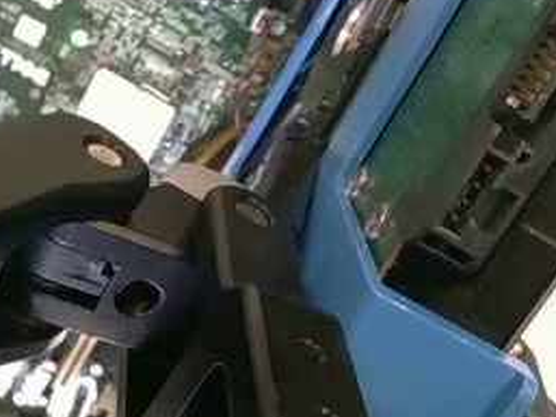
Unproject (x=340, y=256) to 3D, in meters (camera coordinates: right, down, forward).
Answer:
(0.009, 0.007, 0.122)

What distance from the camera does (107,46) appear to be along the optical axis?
460 millimetres

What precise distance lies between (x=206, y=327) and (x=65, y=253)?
0.067 ft

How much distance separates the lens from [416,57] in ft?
0.442

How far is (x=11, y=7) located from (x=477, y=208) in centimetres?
38.7

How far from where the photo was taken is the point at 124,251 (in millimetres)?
109

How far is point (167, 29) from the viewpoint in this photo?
0.458 meters

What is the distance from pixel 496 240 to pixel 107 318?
0.054 metres

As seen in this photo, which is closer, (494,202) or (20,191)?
(20,191)

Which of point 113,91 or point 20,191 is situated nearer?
point 20,191

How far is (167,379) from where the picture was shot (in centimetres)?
11.5

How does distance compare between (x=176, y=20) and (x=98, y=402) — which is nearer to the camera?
(x=176, y=20)

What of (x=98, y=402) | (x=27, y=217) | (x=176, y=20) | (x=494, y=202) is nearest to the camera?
(x=27, y=217)

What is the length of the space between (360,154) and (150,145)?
0.341m

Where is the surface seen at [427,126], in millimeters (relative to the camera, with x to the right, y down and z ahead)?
(22, -12, 127)

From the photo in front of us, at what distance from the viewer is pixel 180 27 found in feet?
1.502

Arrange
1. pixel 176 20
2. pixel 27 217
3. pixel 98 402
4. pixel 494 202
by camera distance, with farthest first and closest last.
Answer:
pixel 98 402, pixel 176 20, pixel 494 202, pixel 27 217

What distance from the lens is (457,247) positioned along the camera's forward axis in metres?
0.119

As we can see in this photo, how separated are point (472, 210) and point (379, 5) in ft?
0.216

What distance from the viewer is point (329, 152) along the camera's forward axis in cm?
15.2

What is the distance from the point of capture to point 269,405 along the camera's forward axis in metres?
0.082

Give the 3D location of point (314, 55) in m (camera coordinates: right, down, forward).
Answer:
(0.008, -0.034, 0.195)
